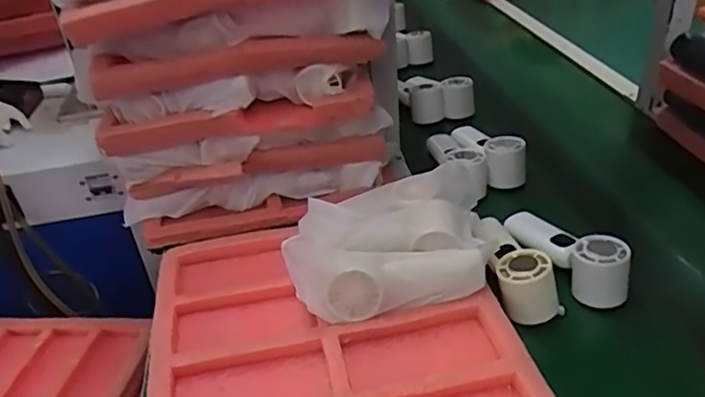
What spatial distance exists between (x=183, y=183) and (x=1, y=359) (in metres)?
0.431

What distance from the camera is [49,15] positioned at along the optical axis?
1.034m

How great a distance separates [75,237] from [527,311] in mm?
741

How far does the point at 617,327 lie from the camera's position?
68.5cm

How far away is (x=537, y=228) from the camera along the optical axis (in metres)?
0.657

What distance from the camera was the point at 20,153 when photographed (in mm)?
934

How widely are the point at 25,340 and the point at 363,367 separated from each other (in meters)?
0.607

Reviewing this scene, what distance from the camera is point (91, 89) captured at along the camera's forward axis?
26.06 inches

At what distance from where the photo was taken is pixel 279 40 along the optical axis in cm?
65.2

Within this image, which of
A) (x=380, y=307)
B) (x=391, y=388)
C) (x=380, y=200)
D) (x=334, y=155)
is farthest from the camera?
(x=334, y=155)

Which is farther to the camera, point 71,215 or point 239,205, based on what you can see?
point 71,215

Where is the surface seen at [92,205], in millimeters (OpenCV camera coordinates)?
(-418, 12, 922)

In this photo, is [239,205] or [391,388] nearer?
[391,388]

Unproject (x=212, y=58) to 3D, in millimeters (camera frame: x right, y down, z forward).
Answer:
(-153, -152, 626)

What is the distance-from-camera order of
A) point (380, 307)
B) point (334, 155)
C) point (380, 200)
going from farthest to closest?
point (334, 155) > point (380, 200) > point (380, 307)

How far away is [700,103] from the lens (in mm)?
769

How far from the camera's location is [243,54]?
65.2 centimetres

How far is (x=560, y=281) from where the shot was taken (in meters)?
0.612

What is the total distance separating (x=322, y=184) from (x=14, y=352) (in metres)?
0.534

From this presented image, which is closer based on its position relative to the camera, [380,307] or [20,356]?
[380,307]

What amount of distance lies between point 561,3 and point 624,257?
3.965 feet

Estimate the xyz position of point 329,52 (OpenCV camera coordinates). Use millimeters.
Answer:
(-27, -170, 669)

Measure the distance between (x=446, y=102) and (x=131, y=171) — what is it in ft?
1.674
